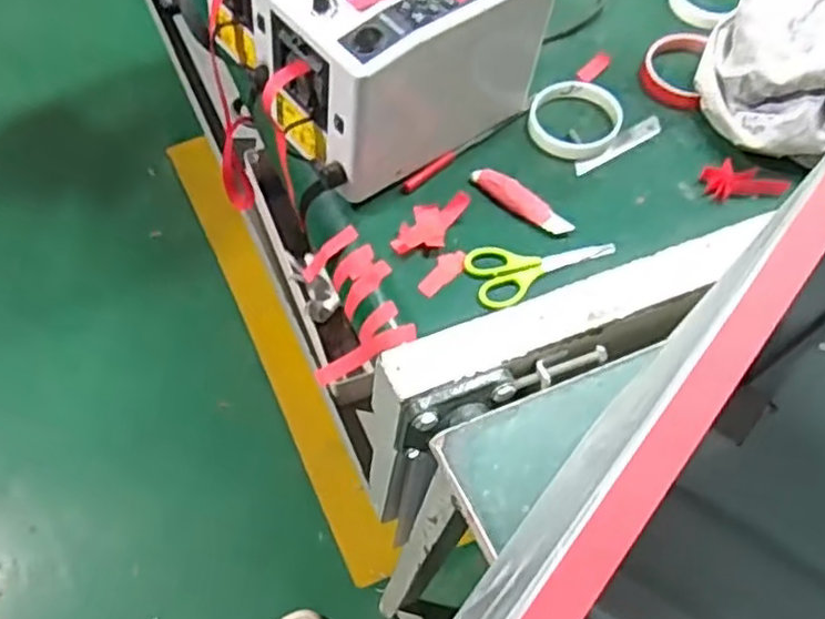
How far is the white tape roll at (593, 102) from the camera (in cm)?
70.7
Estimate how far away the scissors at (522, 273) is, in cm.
64.5
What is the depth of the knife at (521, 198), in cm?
67.1
